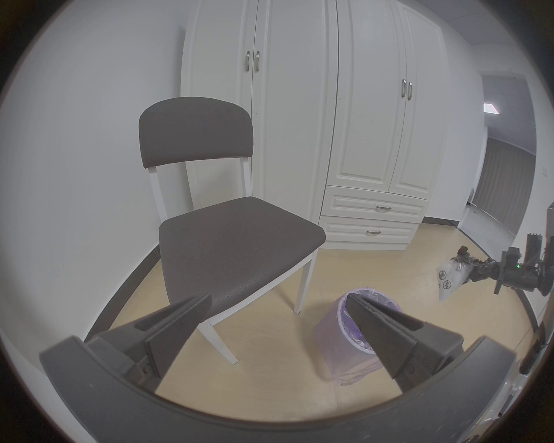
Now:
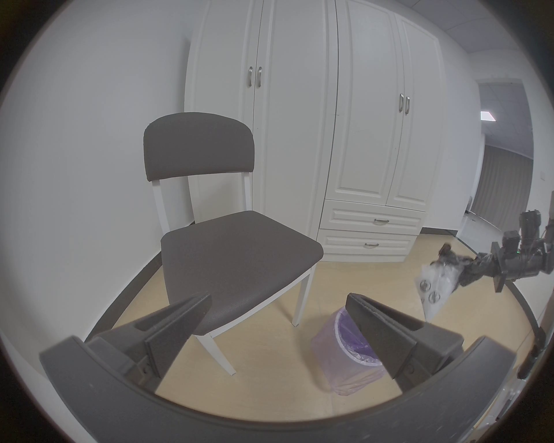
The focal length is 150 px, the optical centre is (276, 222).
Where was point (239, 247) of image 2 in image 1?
[239, 232]
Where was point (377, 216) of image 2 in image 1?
[379, 203]
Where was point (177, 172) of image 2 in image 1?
[174, 158]
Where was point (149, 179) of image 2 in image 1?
[145, 166]
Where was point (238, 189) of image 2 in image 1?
[237, 176]
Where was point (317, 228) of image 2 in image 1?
[318, 214]
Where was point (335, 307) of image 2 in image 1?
[337, 295]
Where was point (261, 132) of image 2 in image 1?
[260, 117]
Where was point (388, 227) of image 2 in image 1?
[390, 215]
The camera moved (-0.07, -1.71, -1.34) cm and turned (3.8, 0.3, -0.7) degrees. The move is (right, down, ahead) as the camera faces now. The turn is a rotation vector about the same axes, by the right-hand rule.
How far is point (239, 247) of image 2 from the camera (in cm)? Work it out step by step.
In image 1: (239, 232)
Lens distortion: small
With the camera's turn undone = (239, 232) rotated by (-3.8, -0.3, 0.7) degrees = (238, 242)
Shift in y = 242 - 247 = -5 px, too small to triangulate
Depth by eye ≈ 38.0 cm
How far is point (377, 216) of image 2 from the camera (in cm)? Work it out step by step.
In image 1: (379, 203)
Lens distortion: too large to triangulate
Depth by eye ≈ 80.9 cm
